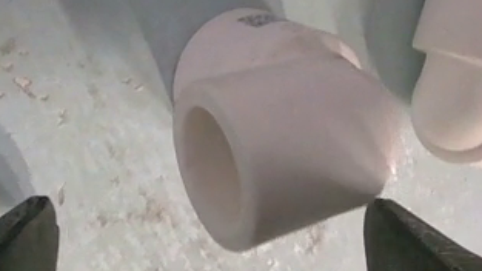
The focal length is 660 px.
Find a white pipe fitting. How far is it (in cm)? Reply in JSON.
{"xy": [284, 113], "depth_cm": 11.8}
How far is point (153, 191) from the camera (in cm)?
17.1
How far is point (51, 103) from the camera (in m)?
0.151
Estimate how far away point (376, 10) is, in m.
0.188
